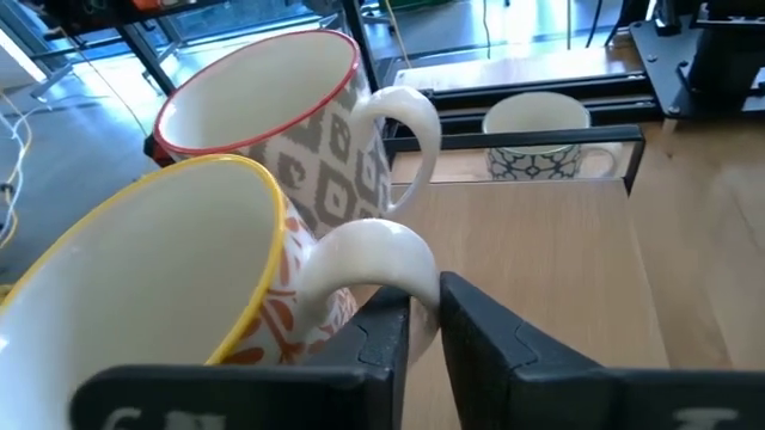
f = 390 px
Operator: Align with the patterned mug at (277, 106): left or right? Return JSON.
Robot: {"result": "left"}
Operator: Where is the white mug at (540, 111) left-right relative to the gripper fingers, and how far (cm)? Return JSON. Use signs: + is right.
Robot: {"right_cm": 12}
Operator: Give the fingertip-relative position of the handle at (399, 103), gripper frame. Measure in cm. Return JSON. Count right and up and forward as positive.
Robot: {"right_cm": -1, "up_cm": 5, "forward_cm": 5}
